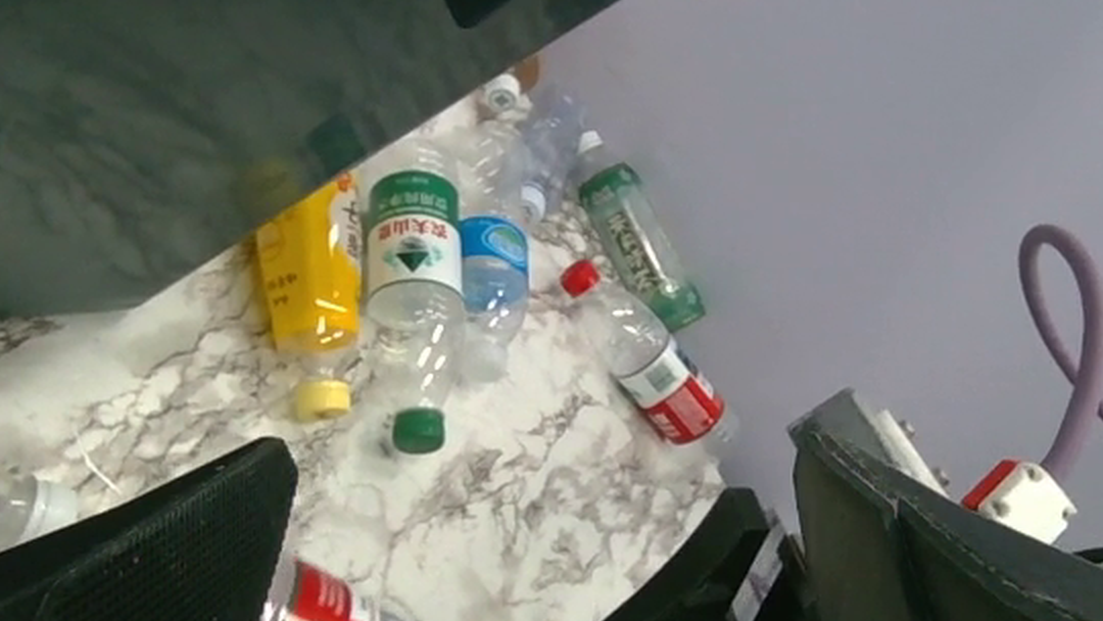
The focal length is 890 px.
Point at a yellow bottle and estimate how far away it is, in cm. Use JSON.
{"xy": [307, 242], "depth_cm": 51.0}
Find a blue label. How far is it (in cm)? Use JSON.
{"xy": [495, 240], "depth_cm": 65.0}
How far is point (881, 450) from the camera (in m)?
0.236
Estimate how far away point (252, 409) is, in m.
0.496
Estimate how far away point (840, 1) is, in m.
0.794
